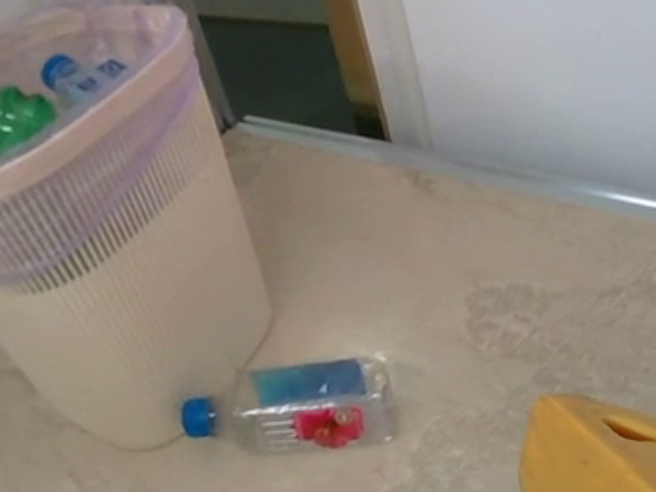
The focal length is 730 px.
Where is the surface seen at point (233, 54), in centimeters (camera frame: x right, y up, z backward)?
(-41.1, 83.0, -309.3)

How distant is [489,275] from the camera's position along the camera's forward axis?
682mm

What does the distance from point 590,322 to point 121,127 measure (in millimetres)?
398

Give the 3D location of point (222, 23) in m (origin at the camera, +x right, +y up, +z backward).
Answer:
(-0.506, 1.069, -3.396)

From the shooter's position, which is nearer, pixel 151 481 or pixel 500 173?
pixel 151 481

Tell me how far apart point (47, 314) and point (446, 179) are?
0.458m

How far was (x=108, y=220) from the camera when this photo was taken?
47.8 cm

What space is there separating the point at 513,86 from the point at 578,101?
71mm

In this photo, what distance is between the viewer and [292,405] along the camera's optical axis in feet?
1.865

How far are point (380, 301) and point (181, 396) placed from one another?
0.661ft

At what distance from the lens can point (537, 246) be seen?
0.696 meters

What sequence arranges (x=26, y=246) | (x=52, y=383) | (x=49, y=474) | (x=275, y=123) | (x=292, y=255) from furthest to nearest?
(x=275, y=123)
(x=292, y=255)
(x=49, y=474)
(x=52, y=383)
(x=26, y=246)

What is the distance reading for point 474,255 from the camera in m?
0.704

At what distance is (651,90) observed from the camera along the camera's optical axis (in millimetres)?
710

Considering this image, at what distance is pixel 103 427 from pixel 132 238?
19.7 cm

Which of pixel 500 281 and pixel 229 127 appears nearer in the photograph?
pixel 500 281

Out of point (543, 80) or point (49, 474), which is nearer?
point (49, 474)

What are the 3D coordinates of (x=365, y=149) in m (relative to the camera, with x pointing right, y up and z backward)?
(0.043, 0.117, -0.882)

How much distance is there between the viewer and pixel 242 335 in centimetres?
64.3

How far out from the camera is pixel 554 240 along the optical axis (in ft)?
2.278

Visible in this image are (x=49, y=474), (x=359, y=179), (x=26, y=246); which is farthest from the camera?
(x=359, y=179)

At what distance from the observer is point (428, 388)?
1.984 ft

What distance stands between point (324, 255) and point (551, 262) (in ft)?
0.704
